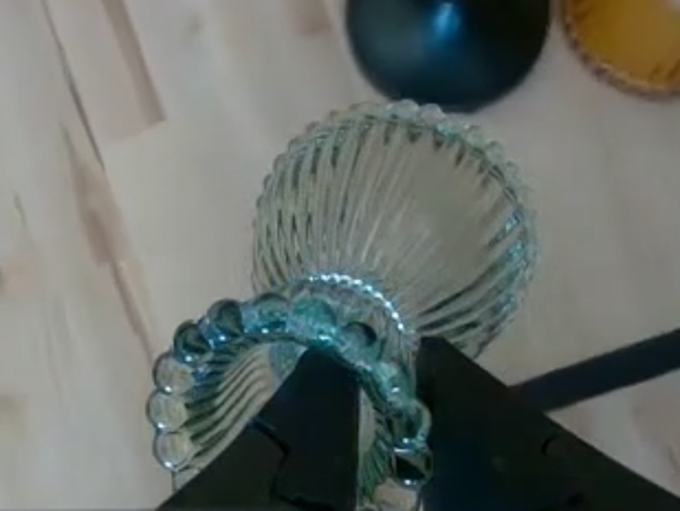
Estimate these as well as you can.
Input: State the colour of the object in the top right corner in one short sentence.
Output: It is amber.
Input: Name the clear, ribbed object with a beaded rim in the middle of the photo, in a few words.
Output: A ribbed glass dish
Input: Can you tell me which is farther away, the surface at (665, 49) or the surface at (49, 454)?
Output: surface at (49, 454)
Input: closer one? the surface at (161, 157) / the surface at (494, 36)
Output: surface at (494, 36)
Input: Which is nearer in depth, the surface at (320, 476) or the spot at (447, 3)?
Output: surface at (320, 476)
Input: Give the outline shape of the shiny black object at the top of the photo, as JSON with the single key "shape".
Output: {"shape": "round"}
